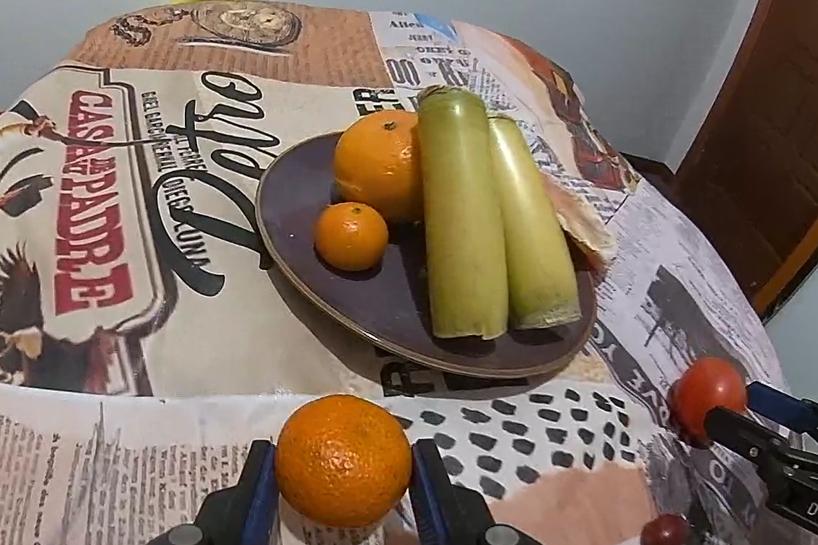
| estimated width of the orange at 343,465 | 3.6 cm |
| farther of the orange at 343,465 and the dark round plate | The dark round plate |
